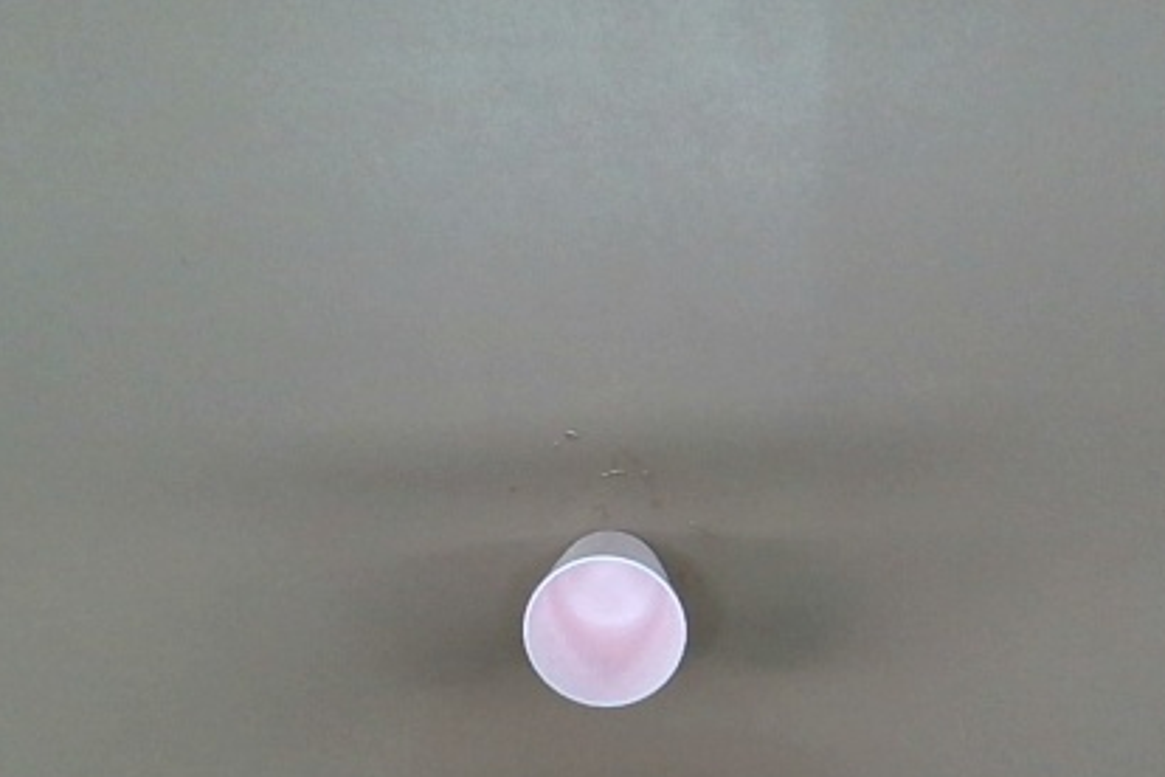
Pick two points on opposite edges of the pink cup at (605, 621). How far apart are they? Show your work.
Actual span ≈ 7.8 cm
Edge pixels: (530, 659), (671, 589)
Span in the image = √((671 − 530)² + (659 − 589)²) = 157 px
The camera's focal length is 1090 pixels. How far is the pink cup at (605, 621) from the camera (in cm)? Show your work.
Depth = focal length × actual span ÷ span in the image = 1090 × 7.8 ÷ 157 = 54.2 cm
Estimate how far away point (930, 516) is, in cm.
58.6
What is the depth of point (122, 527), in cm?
57.1
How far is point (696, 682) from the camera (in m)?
0.61
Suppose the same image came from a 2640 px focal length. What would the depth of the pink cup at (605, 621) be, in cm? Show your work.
Depth = focal length × actual span ÷ span in the image = 2640 × 7.8 ÷ 157 = 131.2 cm
